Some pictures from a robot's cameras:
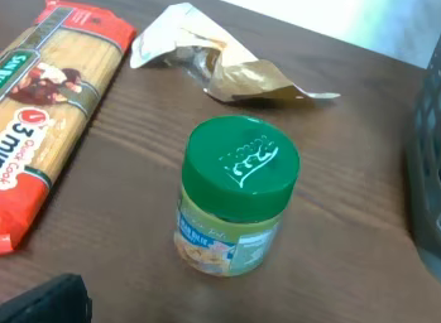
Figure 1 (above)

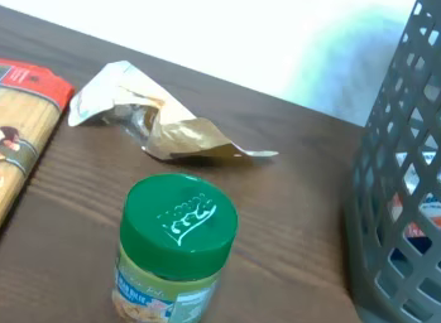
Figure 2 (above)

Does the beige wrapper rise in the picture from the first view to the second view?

no

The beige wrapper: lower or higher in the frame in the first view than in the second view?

higher

